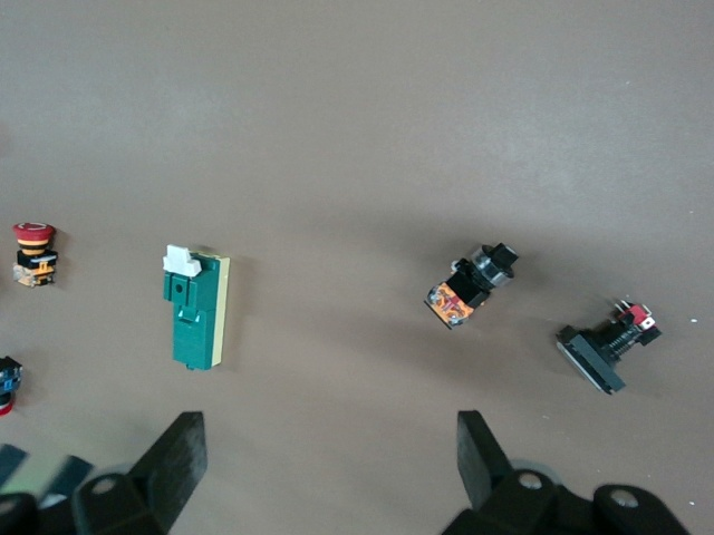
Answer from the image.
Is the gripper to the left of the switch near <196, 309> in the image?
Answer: no
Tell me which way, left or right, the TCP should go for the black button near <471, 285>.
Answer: right
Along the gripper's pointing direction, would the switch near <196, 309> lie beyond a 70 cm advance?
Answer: no
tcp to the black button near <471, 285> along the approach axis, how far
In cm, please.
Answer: 17.8
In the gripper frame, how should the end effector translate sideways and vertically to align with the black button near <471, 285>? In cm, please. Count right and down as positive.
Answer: [10.0, -2.6]
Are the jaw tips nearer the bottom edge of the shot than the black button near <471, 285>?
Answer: yes
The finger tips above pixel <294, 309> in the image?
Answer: no
